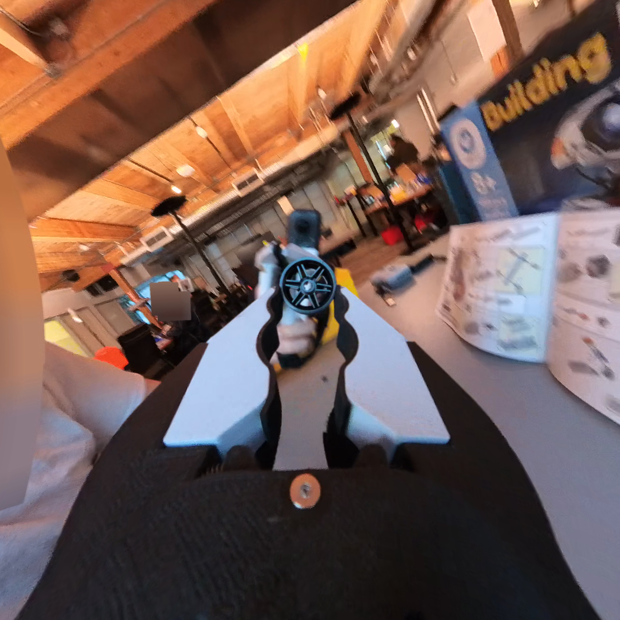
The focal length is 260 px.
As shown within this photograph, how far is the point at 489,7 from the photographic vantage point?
233.3 cm

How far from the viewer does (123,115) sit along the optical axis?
2686 mm

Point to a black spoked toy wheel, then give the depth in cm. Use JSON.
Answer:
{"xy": [307, 285], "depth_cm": 14.0}

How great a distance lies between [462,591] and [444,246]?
730mm

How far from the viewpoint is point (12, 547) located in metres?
0.220

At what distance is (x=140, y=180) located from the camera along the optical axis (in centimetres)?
497.8

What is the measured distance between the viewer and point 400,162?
322.2 centimetres

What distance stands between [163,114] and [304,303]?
3878 mm

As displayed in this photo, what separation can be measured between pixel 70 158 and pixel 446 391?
4098 millimetres

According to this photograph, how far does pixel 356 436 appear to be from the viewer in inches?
2.83

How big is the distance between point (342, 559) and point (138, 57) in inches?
140.14

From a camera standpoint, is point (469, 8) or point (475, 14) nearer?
point (475, 14)

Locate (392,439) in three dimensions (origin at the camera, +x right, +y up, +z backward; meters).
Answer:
(0.020, -0.031, -0.063)

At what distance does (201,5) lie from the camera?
86.56 inches

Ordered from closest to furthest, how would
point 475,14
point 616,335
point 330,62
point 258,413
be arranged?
point 258,413, point 616,335, point 475,14, point 330,62

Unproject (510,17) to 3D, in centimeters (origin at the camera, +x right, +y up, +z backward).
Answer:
(181.2, 264.7, -235.2)

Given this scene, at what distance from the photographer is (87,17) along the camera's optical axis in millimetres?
2184

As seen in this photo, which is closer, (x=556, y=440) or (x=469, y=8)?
(x=556, y=440)
